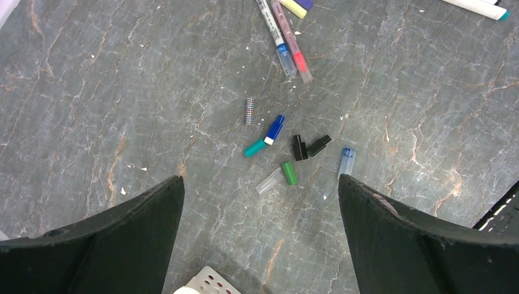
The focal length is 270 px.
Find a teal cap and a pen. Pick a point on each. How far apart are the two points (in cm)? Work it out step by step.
Teal cap: pixel (258, 145), depth ≈ 35.1 cm
Pen: pixel (285, 59), depth ≈ 34.8 cm
Offset across the image ≈ 11.8 cm
Depth offset = 35.1 - 34.8 = 0.3 cm
Total distance = √(offset across the image² + depth offset²) = √(11.8² + 0.3²) = 11.8 cm
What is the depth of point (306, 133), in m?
0.352
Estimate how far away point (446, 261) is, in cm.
6.1
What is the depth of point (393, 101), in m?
0.338
